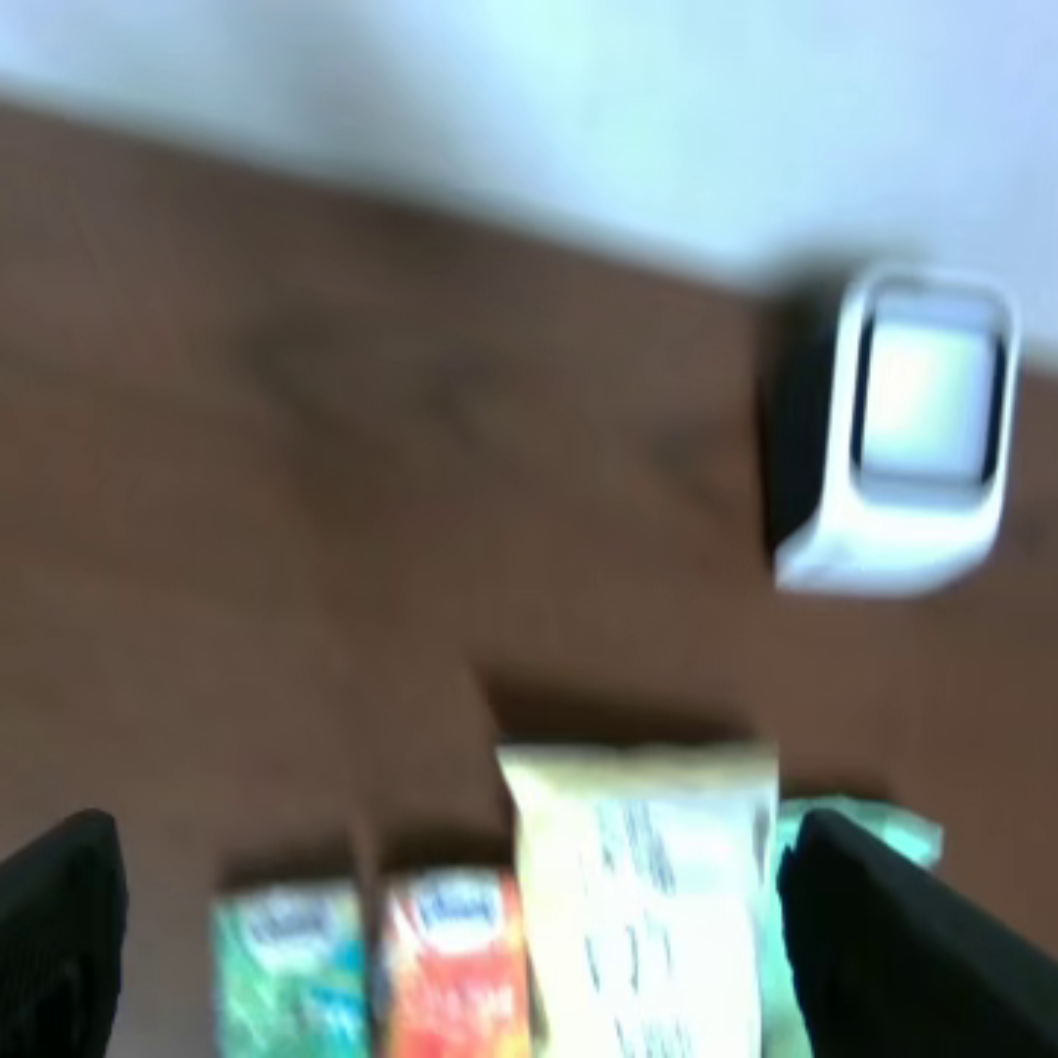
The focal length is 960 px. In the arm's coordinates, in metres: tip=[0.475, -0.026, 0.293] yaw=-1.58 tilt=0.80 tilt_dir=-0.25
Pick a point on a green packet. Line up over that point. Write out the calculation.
Green packet: at (286, 930)
Going straight down, the gripper lands at: (263, 845)
Offset right in the image ≈ 0.007 m
Offset up in the image ≈ -0.028 m
Image right, in the arm's axes = (cos(yaw), sin(yaw)) = (cos(-1.58), sin(-1.58)) = (-0.009, -1.000)
Image up, in the arm's axes = (-sin(yaw), cos(yaw)) = (1.000, -0.009)
Move = offset right × image right + offset up × image up = 0.007 × (-0.009, -1.000) + (-0.028) × (1.000, -0.009) = (-0.028, -0.007) m
Target = tip + move = (0.475, -0.026) + (-0.028, -0.007) = (0.447, -0.033) m
Distance to move = √((-0.028)² + (-0.007)²) = 0.029 m
Lined up already (within 0.02 m)? 0.029 ≥ 0.02, so no
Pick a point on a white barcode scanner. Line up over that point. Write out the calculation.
White barcode scanner: at (889, 401)
Going straight down, the gripper lands at: (263, 845)
Offset right in the image ≈ 0.240 m
Offset up in the image ≈ 0.178 m
Image right, in the arm's axes = (cos(yaw), sin(yaw)) = (cos(-1.58), sin(-1.58)) = (-0.009, -1.000)
Image up, in the arm's axes = (-sin(yaw), cos(yaw)) = (1.000, -0.009)
Move = offset right × image right + offset up × image up = 0.240 × (-0.009, -1.000) + 0.178 × (1.000, -0.009) = (0.176, -0.242) m
Target = tip + move = (0.475, -0.026) + (0.176, -0.242) = (0.651, -0.268) m
Distance to move = √(0.176² + (-0.242)²) = 0.299 m
Lined up already (within 0.02 m)? 0.299 ≥ 0.02, so no
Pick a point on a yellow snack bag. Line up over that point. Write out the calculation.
Yellow snack bag: at (648, 821)
Going straight down, the gripper lands at: (263, 845)
Offset right in the image ≈ 0.131 m
Offset up in the image ≈ 0.009 m
Image right, in the arm's axes = (cos(yaw), sin(yaw)) = (cos(-1.58), sin(-1.58)) = (-0.009, -1.000)
Image up, in the arm's axes = (-sin(yaw), cos(yaw)) = (1.000, -0.009)
Move = offset right × image right + offset up × image up = 0.131 × (-0.009, -1.000) + 0.009 × (1.000, -0.009) = (0.008, -0.131) m
Target = tip + move = (0.475, -0.026) + (0.008, -0.131) = (0.483, -0.157) m
Distance to move = √(0.008² + (-0.131)²) = 0.131 m
Lined up already (within 0.02 m)? 0.131 ≥ 0.02, so no
